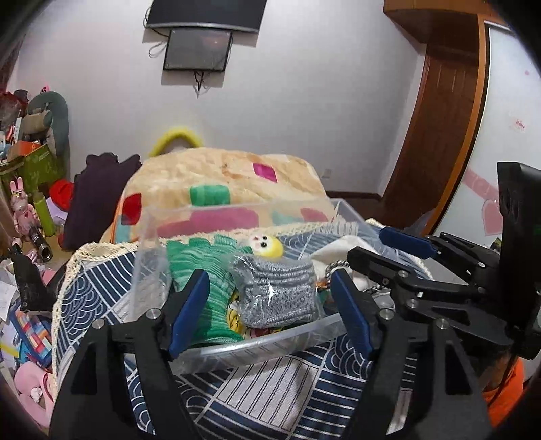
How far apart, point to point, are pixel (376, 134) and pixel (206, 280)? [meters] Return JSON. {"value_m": 2.151}
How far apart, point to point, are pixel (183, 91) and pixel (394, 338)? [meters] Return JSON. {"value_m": 1.463}
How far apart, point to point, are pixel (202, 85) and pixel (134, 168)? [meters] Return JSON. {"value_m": 0.850}
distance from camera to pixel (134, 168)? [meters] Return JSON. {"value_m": 0.590}
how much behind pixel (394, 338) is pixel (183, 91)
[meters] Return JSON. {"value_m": 1.012}
